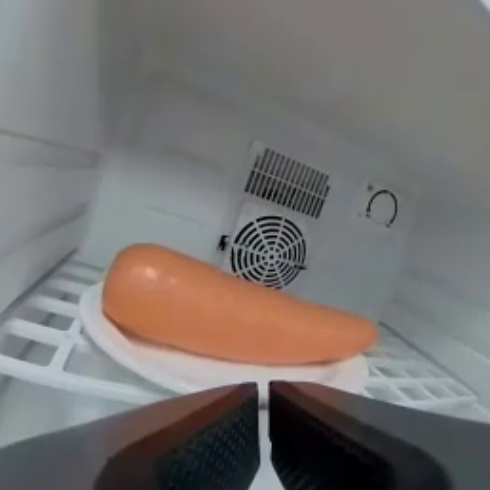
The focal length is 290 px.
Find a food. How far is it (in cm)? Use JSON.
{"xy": [162, 295], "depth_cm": 12.0}
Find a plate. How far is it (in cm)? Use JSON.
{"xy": [183, 373], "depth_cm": 12.9}
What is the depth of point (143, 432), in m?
0.063
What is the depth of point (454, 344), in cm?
24.1
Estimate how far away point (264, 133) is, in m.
0.245
